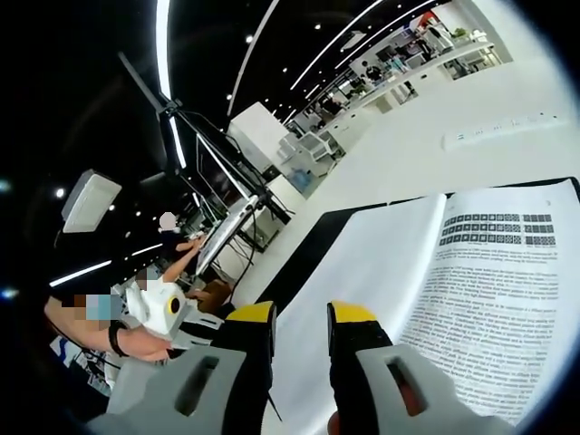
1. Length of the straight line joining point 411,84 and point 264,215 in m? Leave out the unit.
2.218
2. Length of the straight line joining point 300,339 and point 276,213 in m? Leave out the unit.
0.537
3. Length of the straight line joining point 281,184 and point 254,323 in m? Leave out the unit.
1.962
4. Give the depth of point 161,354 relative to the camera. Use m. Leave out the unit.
0.188
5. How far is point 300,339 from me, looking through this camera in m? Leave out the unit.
0.194
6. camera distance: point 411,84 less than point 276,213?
no
